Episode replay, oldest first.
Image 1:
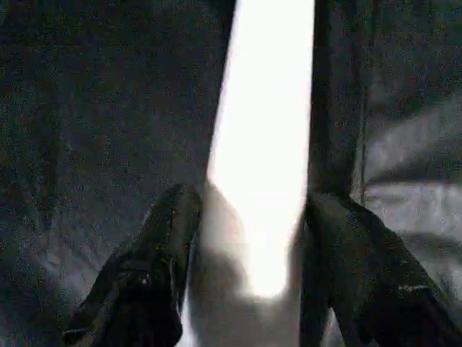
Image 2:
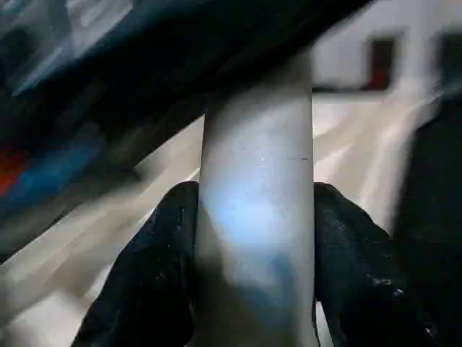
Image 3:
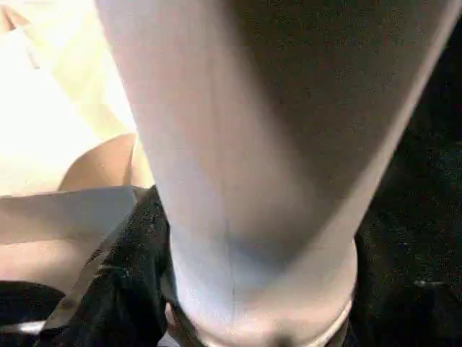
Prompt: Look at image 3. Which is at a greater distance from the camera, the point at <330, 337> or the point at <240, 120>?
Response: point at <330, 337>

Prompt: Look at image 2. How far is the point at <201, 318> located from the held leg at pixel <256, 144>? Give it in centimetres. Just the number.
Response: 5.4

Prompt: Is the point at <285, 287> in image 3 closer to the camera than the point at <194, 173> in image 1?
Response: Yep

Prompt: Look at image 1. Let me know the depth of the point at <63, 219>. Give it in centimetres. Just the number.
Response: 14.1

